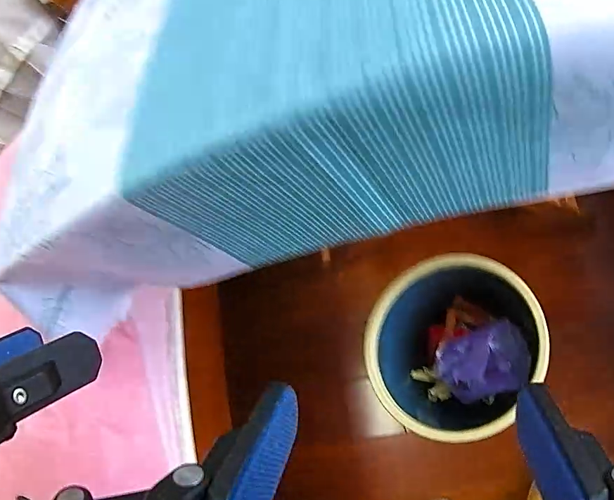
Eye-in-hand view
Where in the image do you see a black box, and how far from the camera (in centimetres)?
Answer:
I can't tell, because I don't see any black box.
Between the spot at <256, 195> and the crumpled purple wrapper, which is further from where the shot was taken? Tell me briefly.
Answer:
The crumpled purple wrapper, it's more distant.
